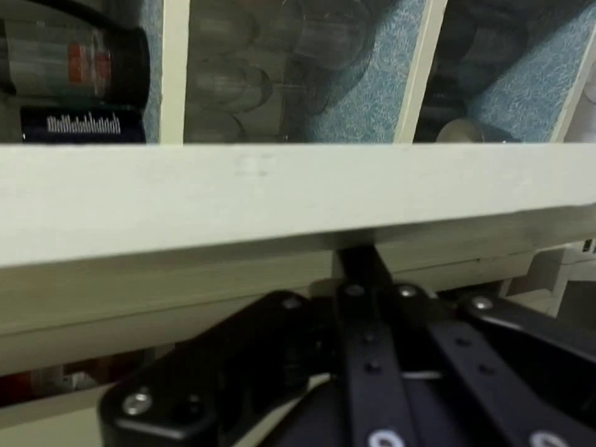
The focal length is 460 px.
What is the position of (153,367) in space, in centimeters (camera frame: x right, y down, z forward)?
(-3.0, 3.0, 9.4)

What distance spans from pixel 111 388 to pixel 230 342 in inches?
1.05

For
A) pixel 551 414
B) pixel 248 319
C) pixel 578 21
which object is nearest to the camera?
pixel 551 414

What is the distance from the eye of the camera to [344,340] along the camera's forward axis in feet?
0.32

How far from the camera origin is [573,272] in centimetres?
82.5

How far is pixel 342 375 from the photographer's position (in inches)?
3.52

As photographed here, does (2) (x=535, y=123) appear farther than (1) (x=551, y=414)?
Yes

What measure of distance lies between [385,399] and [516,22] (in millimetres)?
793

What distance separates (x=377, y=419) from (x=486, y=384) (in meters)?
0.03

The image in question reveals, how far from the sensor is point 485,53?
2.470ft

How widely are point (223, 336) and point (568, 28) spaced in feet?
2.48

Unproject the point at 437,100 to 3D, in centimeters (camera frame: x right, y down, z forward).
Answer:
(23.7, -21.1, 79.7)

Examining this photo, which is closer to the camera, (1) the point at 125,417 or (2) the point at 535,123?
(1) the point at 125,417

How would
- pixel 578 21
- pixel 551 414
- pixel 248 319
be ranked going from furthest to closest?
pixel 578 21 → pixel 248 319 → pixel 551 414

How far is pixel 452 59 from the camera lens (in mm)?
754

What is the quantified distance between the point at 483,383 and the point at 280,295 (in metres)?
0.05

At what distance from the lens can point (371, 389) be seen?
0.08 meters

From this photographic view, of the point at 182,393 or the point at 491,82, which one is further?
the point at 491,82

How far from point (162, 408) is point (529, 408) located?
0.06 metres

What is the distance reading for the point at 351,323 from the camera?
10.6 centimetres

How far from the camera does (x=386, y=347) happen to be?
0.10m

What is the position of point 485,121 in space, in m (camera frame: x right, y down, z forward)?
(0.318, -0.173, 0.800)

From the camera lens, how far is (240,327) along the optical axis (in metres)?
0.11
